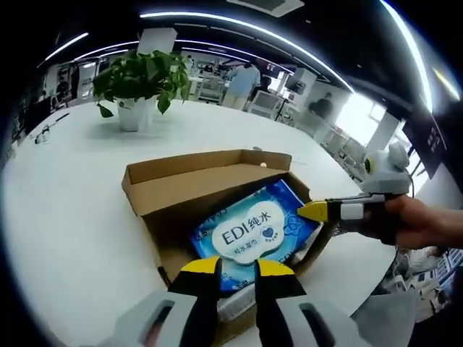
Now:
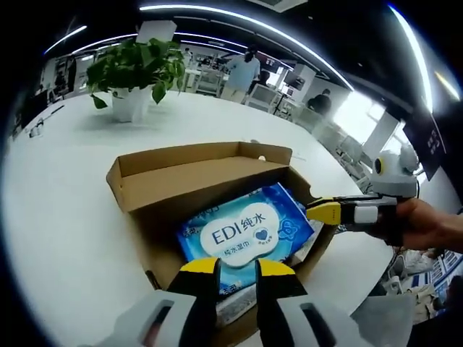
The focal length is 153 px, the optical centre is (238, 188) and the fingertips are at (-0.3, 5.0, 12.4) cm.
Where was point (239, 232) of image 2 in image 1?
[247, 231]
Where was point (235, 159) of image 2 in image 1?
[238, 166]
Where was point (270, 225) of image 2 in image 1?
[276, 223]
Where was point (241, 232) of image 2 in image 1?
[249, 231]
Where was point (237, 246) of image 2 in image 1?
[246, 245]
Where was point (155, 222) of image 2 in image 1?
[167, 225]
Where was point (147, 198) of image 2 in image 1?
[159, 203]
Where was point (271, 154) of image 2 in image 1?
[272, 160]
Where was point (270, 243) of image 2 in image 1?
[276, 240]
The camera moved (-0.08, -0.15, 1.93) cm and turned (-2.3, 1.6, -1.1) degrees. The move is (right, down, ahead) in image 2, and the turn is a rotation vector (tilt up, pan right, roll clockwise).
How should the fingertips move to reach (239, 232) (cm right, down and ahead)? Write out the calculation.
Same point in image 1: (247, 231)
Lens distortion: small
Corrected for the turn = (247, 231) rotated by (2.3, -1.6, 1.1) degrees = (242, 225)
Parallax in y = 225 − 232 = -7 px, too small to triangulate
Depth ≈ 19.2 cm
Right of the camera ≈ 0.2 cm
Down from the camera ≈ 5.7 cm
Offset = (right, down, depth) − fingertips = (0.2, 5.7, 19.2) − (-0.3, 5.0, 12.4) = (0.5, 0.7, 6.8) cm
Would closing now pinch that exact spot? no
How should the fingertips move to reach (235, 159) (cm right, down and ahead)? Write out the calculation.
Same point in image 1: (238, 166)
Lens distortion: small
Corrected for the turn = (238, 166) rotated by (2.3, -1.6, 1.1) degrees = (234, 160)
Parallax in x = 234 − 235 = -1 px, too small to triangulate
Depth ≈ 34.8 cm
Right of the camera = (x − centre x) × depth ÷ focal length = (235 − 238) × 34.8 ÷ 153 = -0.7 cm
Down from the camera = (y − centre y) × depth ÷ focal length = (159 − 188) × 34.8 ÷ 153 = -6.6 cm
Offset = (right, down, depth) − fingertips = (-0.7, -6.6, 34.8) − (-0.3, 5.0, 12.4) = (-0.4, -11.6, 22.4) cm
Would closing now pinch that exact spot? no
